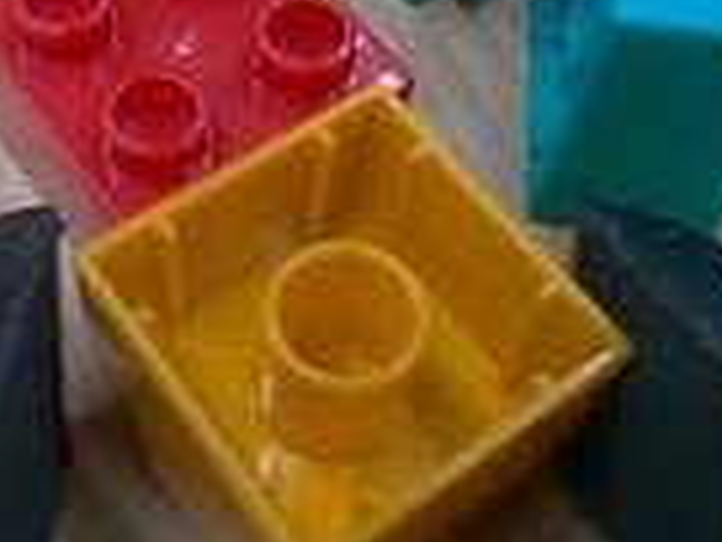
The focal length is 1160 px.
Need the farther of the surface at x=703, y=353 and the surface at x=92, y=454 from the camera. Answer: The surface at x=92, y=454.
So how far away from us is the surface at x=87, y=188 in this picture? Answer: ~8.7 cm.
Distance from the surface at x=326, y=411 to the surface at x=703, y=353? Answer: ~2.5 cm.
